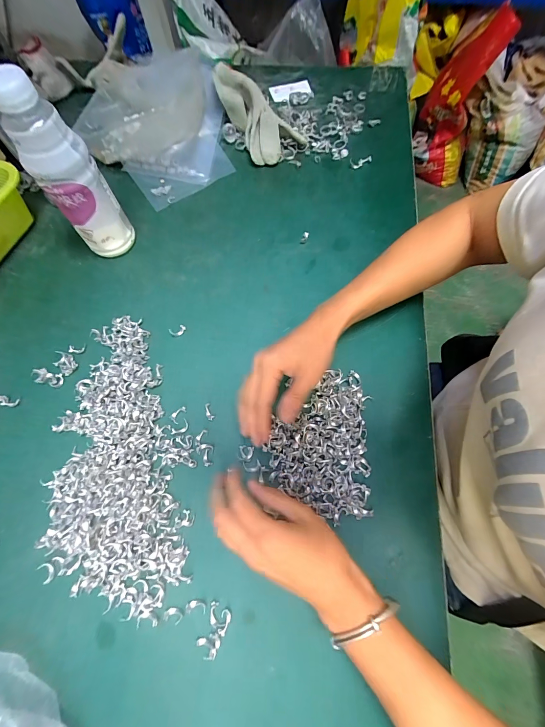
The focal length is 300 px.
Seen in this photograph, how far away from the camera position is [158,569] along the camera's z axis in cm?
28.6

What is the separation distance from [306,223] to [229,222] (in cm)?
12.0

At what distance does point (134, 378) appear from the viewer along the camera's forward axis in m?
0.36

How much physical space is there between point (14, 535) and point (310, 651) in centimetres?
31.2

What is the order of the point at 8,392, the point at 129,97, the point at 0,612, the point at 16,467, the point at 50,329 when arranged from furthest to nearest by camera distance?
the point at 129,97, the point at 50,329, the point at 8,392, the point at 16,467, the point at 0,612

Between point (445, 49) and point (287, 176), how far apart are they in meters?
1.44

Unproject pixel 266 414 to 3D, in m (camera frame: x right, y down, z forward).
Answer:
(-0.005, 0.048, 0.283)

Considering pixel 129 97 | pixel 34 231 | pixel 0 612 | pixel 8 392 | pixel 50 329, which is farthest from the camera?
pixel 129 97

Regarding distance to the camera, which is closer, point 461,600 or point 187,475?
point 187,475

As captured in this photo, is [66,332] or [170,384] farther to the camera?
[66,332]

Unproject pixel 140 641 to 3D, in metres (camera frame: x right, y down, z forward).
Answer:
(-0.120, 0.253, 0.269)

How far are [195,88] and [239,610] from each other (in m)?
0.72

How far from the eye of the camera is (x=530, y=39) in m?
1.31

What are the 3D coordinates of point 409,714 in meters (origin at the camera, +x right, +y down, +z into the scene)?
(0.092, 0.235, 0.195)

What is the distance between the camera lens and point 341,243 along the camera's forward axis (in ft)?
1.47

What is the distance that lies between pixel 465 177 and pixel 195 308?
5.832 feet

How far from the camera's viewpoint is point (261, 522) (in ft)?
0.76

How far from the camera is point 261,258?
44.2 centimetres

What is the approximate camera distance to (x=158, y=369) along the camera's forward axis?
1.216 feet

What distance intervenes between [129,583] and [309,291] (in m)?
0.39

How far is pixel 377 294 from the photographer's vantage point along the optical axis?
31.8cm

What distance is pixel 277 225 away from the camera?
1.520 feet

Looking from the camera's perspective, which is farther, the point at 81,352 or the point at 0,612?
the point at 81,352
